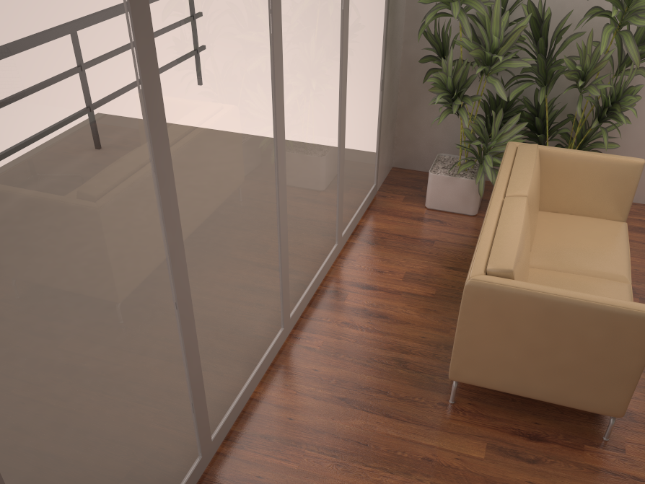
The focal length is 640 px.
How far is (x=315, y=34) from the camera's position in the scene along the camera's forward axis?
3.39 meters

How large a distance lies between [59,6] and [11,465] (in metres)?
1.20

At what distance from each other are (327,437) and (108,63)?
206cm

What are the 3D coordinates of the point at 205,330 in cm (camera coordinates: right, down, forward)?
(-50, 38, 270)

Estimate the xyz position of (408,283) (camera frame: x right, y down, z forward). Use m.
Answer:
(0.59, 0.28, 4.33)

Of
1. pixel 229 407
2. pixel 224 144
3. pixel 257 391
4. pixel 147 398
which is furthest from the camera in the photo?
pixel 257 391

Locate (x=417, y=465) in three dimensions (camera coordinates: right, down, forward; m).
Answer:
(0.46, 1.08, 2.98)

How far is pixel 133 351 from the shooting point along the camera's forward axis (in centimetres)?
217

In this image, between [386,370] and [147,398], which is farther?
[386,370]

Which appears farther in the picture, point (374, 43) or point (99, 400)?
point (374, 43)

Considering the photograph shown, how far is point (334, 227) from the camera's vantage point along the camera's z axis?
14.4 ft

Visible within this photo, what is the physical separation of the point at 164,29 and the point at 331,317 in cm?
229

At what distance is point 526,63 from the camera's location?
429cm

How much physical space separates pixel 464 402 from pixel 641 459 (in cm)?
88

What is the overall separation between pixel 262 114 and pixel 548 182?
2277 mm

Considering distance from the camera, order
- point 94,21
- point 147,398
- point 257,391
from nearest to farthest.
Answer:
point 94,21, point 147,398, point 257,391

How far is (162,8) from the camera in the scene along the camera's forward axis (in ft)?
6.73

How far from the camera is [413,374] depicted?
3.54m

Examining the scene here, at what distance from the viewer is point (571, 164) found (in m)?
4.24

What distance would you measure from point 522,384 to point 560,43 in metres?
3.01

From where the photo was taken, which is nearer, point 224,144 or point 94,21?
point 94,21

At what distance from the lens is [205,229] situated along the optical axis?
8.38ft

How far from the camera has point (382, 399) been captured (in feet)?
11.0
